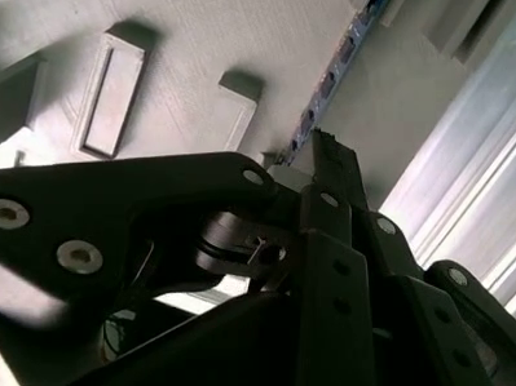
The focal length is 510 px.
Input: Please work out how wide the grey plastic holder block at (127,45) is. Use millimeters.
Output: It measures about 18mm.
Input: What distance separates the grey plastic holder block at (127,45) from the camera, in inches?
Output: 7.7in, roughly.
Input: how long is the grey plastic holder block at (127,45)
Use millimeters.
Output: It's 59mm long.
